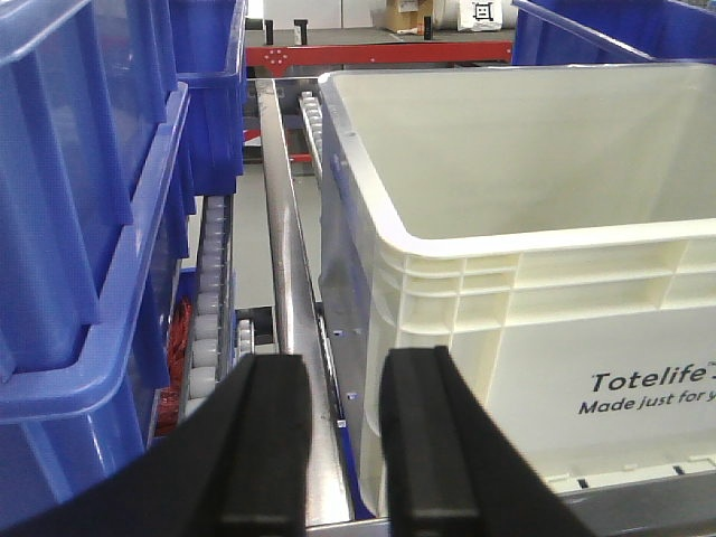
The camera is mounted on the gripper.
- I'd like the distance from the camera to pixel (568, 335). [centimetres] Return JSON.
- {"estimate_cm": 30.4}
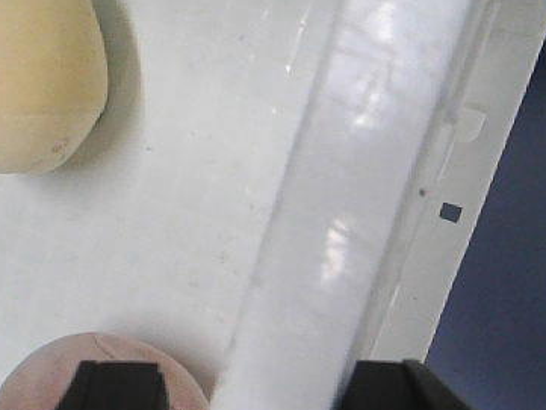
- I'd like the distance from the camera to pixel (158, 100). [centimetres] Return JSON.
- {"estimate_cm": 34.2}
